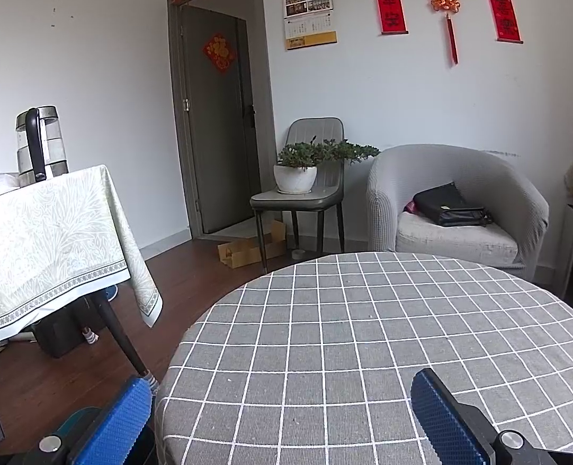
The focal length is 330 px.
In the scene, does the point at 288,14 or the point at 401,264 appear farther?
the point at 288,14

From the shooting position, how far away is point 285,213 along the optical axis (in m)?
2.11

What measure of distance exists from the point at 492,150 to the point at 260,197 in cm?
123.1

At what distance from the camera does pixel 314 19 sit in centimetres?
163.4

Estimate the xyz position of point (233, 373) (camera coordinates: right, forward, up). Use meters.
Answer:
(-0.047, 0.265, -0.124)

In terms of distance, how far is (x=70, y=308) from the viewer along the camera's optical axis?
1.14 meters

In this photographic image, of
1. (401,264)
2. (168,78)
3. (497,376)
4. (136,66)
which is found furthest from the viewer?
(168,78)

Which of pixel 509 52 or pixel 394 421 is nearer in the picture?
pixel 394 421

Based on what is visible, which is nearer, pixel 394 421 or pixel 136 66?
pixel 394 421

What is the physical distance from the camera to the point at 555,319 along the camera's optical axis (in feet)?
0.93

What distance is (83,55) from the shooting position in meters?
1.59

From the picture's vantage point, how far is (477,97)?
1.35m

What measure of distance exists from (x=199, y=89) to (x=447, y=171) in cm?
201.3

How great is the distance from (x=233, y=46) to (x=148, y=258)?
205.4 cm

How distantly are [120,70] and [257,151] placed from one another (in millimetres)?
1570

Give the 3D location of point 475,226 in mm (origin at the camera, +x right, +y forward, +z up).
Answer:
(771, 1175, 50)

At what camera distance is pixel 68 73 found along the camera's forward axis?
1.53 metres

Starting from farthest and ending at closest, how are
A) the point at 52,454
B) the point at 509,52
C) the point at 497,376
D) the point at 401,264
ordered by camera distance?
the point at 509,52 → the point at 401,264 → the point at 497,376 → the point at 52,454

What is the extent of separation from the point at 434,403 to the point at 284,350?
8.86 inches

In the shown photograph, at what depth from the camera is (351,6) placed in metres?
1.50

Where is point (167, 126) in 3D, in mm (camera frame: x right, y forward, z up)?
(-898, 2300, 843)

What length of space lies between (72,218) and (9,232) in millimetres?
158

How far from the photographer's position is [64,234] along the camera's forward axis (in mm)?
608
